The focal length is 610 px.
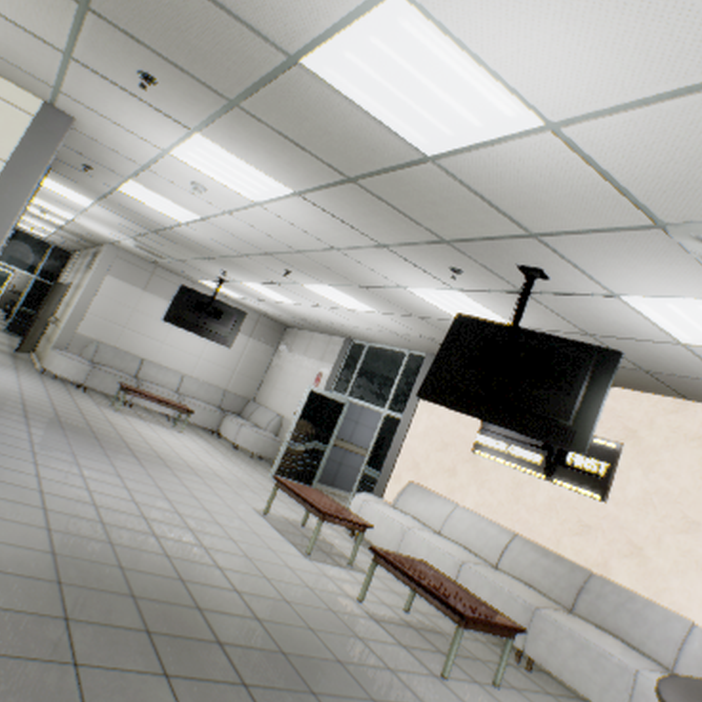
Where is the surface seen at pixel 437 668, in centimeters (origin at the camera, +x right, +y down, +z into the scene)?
(78, 269, 561)

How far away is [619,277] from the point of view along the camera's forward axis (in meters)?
4.21

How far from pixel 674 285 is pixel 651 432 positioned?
3819mm

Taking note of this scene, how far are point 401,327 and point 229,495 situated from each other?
3.59m

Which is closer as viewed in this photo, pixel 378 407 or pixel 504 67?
pixel 504 67

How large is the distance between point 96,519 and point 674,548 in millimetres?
5801

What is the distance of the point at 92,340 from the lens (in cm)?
1509

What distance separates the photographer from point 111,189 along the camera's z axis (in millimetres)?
8622

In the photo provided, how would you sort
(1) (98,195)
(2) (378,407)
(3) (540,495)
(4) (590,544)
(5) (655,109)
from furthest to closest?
(2) (378,407), (1) (98,195), (3) (540,495), (4) (590,544), (5) (655,109)

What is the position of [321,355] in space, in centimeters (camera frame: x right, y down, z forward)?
(-66, 2, 1503)

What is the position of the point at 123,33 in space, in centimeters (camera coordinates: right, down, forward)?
(-140, -198, 368)

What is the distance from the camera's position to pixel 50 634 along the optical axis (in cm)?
373

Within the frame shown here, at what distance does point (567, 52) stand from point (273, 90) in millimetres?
1950

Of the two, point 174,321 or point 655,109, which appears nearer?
point 655,109

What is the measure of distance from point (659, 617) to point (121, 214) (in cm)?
936

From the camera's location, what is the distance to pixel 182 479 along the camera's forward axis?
9.18 metres

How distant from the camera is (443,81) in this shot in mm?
2759

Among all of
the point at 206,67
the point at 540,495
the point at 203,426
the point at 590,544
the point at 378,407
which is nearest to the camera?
the point at 206,67

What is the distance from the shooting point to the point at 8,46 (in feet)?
15.5

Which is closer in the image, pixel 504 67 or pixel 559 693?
pixel 504 67

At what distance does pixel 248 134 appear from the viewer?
446cm

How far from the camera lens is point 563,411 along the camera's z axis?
4.50m

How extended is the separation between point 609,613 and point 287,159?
569 centimetres
